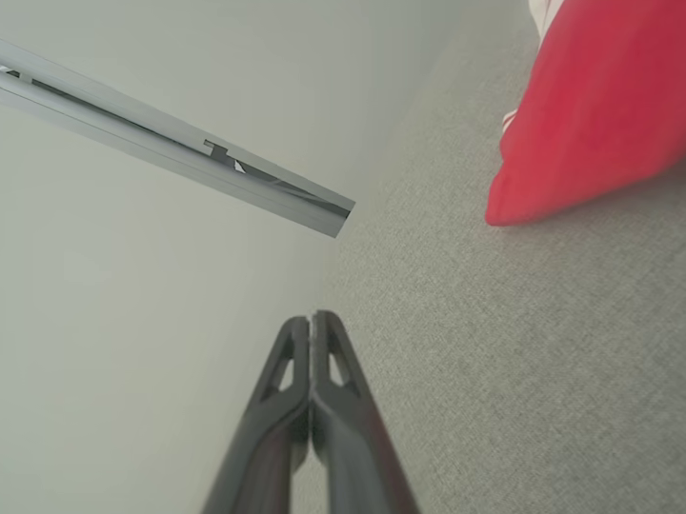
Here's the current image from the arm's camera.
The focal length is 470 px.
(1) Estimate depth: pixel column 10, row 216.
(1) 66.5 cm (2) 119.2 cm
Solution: (1)
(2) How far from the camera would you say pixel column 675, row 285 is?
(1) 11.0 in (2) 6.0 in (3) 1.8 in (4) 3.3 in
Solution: (2)
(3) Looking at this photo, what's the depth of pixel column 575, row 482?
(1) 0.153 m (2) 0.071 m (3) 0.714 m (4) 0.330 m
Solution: (1)
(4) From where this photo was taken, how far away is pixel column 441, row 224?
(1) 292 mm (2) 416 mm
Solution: (1)
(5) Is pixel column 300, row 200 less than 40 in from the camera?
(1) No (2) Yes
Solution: (2)
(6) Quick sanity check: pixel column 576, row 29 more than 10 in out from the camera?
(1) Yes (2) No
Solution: (2)
